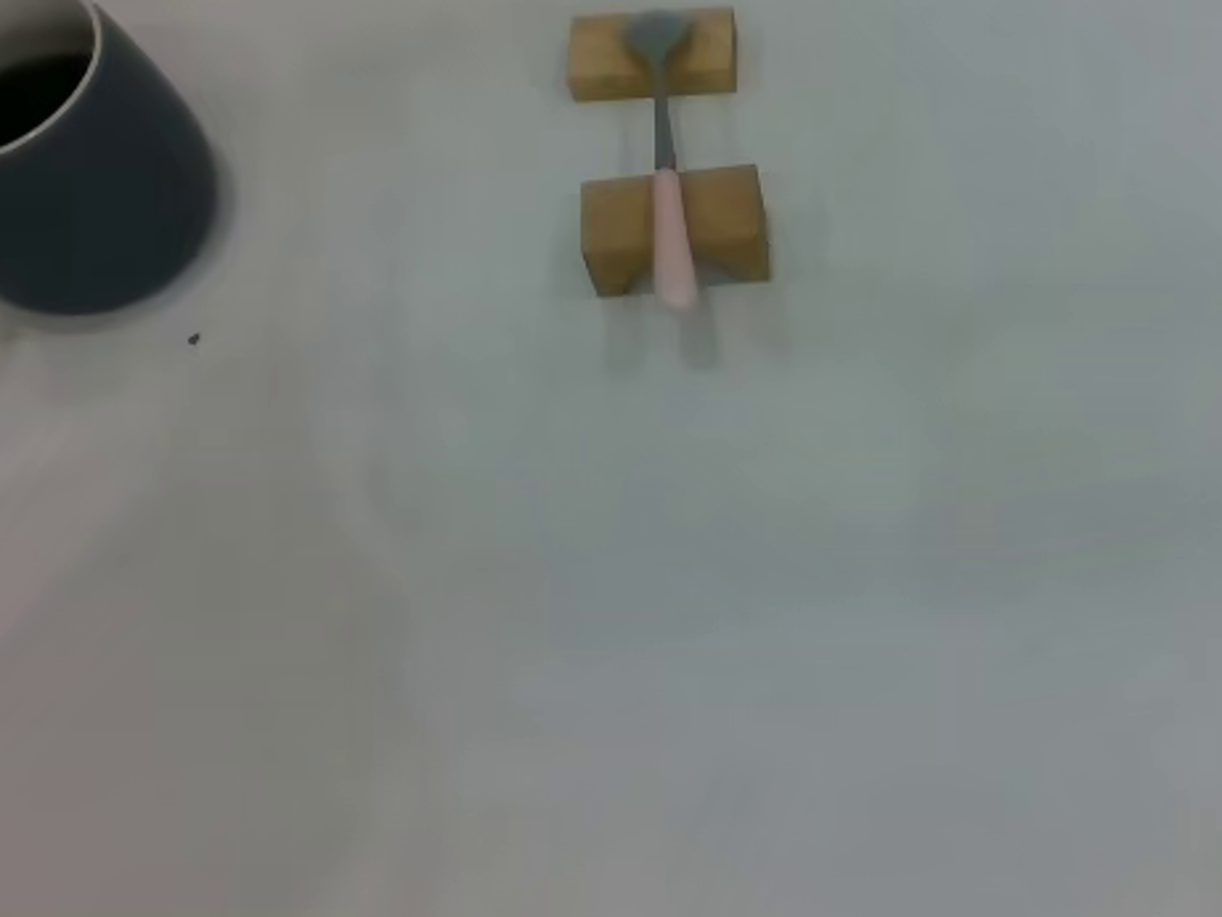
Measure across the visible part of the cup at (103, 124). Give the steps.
Actual span ≈ 10.7 cm
Endpoints: (103, 9), (103, 314)
Apparent span = 314 − 9 = 305 px
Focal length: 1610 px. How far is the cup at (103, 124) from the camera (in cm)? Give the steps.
Depth = focal length × actual span / apparent span = 1610 × 10.7 / 305 = 56.5 cm
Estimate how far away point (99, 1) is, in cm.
65.5
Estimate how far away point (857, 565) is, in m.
0.518
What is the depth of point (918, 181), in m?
0.593
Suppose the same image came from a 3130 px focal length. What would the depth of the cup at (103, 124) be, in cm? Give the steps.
Depth = focal length × actual span / apparent span = 3130 × 10.7 / 305 = 109.8 cm
